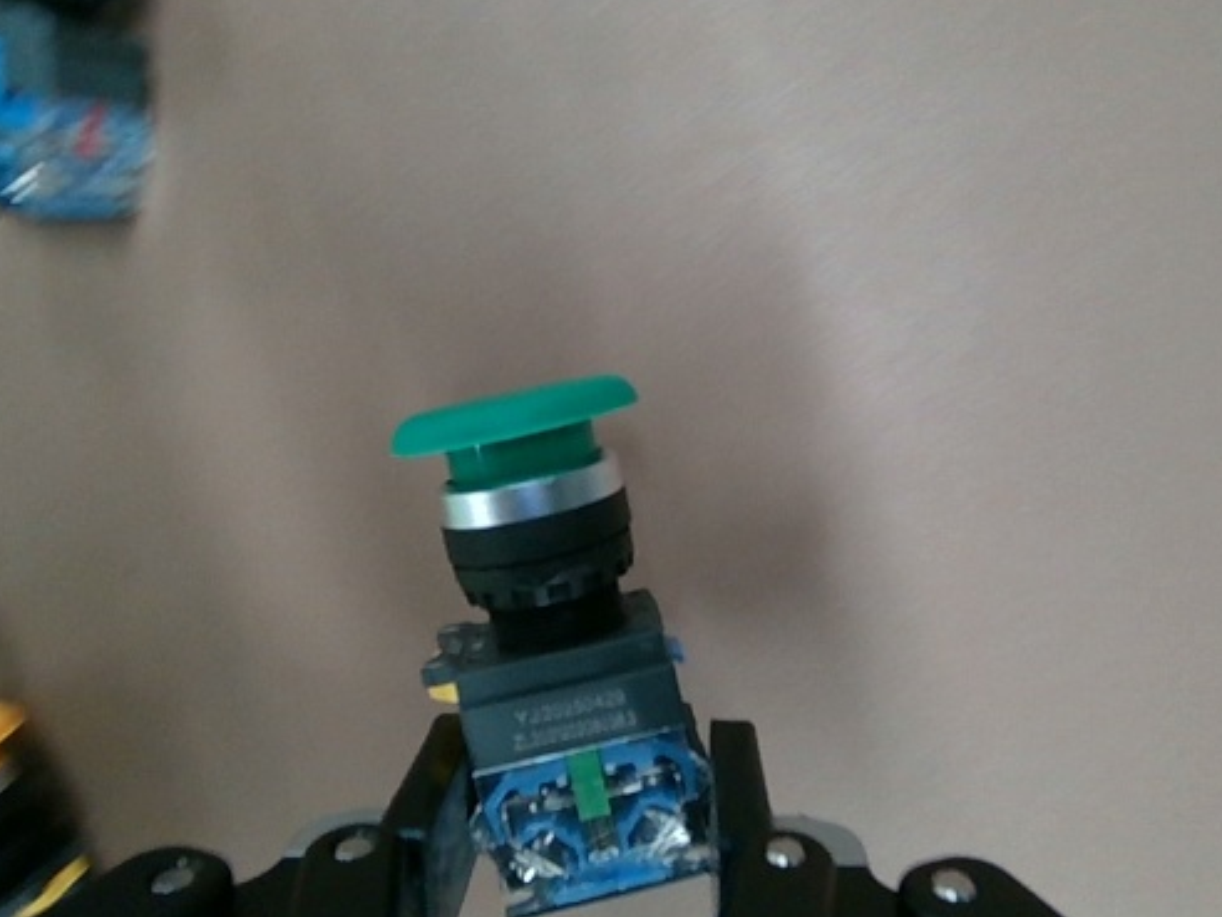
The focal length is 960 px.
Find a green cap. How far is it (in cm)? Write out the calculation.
Position in the image: (517, 436)
Edge pixels: (508, 393), (526, 478)
Size in the image = sqrt((526 - 508)^2 + (478 - 393)^2) = 87 px
Real size: about 1.3 cm
Distance = focal length * real size / size in the image = 960 * 1.3 / 87 = 14.3 cm
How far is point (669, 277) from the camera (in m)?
0.221
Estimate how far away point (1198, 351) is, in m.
0.220
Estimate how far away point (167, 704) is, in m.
0.240
